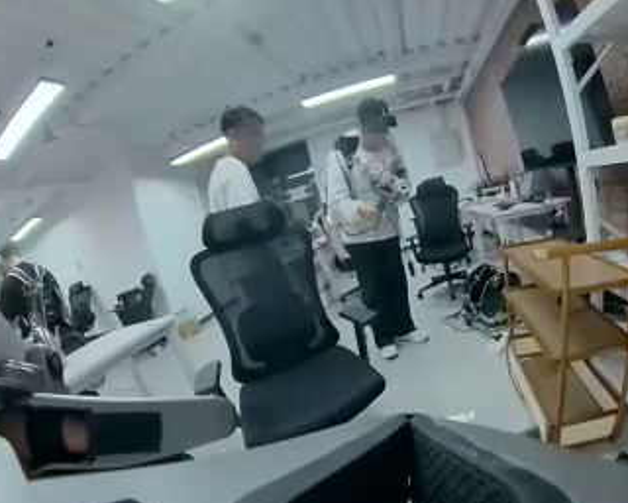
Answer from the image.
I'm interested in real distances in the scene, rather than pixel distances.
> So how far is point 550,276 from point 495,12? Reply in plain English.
The distance of point 550,276 from point 495,12 is about 2.75 m.
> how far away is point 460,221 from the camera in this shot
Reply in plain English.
The picture puts point 460,221 at a depth of 2.69 m.
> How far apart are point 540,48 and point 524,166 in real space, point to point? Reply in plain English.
Taking depth into account, point 540,48 and point 524,166 are 0.90 m apart.
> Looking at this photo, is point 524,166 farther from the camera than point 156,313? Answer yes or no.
No.
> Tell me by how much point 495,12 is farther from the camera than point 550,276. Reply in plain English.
How much farther point 495,12 is than point 550,276 from the camera: 1.29 m.
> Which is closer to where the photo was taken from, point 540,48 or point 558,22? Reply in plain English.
When point 540,48 and point 558,22 are compared by distance to the camera, the closer is point 558,22.
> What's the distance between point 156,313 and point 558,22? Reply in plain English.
distance from point 156,313 to point 558,22 is roughly 4.99 m
